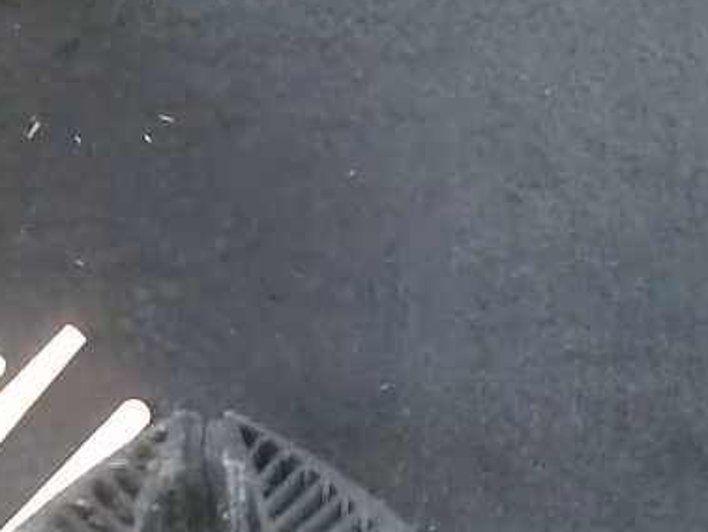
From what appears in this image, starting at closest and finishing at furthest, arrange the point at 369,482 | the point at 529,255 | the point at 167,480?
the point at 167,480, the point at 369,482, the point at 529,255

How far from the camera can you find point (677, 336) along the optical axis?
0.606ft

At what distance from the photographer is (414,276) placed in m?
0.17

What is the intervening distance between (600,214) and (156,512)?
0.12 metres

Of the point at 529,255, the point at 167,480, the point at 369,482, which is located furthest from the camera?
the point at 529,255

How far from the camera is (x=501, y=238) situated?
18.2cm

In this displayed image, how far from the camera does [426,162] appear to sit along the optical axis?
0.18 metres

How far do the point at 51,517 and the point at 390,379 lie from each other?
78 mm

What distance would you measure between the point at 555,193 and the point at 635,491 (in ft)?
0.21

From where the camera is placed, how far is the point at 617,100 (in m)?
0.20

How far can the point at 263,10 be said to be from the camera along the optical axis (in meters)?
0.18

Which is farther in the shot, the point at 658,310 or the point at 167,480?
the point at 658,310

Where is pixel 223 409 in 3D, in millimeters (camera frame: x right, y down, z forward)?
(-24, 27, 155)

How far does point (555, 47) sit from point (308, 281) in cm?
8.2

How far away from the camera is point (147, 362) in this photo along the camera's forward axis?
154 mm

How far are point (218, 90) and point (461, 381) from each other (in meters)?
0.08

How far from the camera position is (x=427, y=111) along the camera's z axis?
187 millimetres

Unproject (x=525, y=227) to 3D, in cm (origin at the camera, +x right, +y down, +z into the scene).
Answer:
(3.6, -0.8, 18.4)

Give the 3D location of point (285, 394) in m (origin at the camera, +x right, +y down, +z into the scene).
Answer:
(-0.013, 0.024, 0.159)

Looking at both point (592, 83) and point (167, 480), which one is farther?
point (592, 83)

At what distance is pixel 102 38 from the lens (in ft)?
0.57

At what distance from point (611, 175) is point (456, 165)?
0.04 meters

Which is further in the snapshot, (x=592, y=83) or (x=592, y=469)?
(x=592, y=83)
